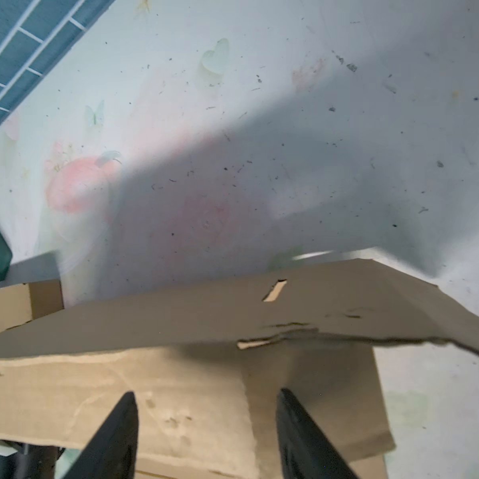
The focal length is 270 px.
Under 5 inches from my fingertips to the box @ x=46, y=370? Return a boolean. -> true
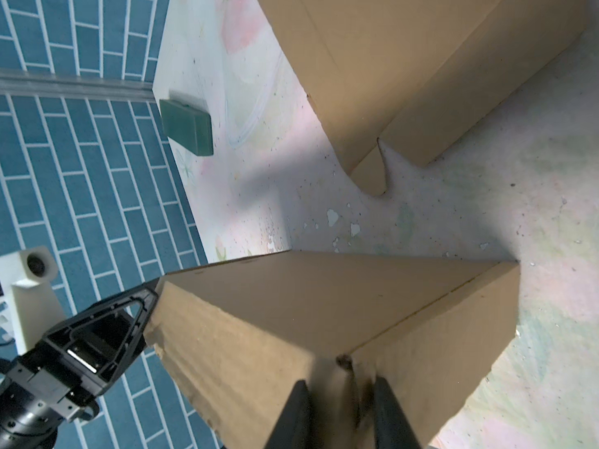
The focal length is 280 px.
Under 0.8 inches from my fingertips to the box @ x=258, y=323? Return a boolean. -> false
